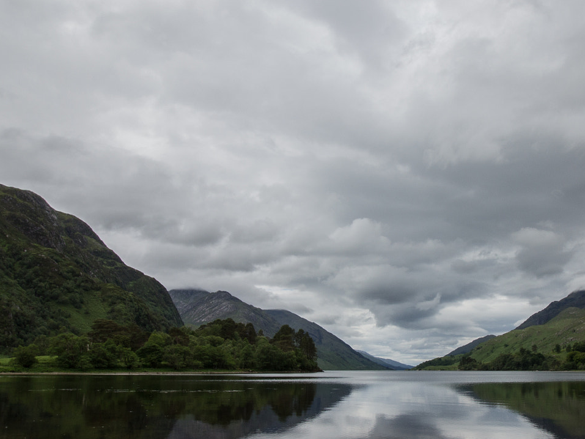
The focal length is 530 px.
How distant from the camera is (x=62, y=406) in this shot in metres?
61.9

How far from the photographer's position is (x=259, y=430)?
4399cm

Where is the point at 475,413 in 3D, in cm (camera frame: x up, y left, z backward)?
(-2341, -2183, -5767)

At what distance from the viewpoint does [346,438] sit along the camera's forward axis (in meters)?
39.9

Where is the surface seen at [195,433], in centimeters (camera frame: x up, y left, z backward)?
(-1716, 713, -4191)

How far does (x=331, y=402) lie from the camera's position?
75.7 metres

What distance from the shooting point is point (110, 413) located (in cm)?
5561

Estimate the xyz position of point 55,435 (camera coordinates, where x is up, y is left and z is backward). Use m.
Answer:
(-16.11, 16.51, -40.73)

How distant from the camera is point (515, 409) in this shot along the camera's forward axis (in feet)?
202

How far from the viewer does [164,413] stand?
56327mm

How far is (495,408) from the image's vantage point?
208 feet

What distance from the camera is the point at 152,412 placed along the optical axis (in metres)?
56.9

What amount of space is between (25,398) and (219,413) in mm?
30945

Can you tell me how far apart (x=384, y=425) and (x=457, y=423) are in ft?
24.9
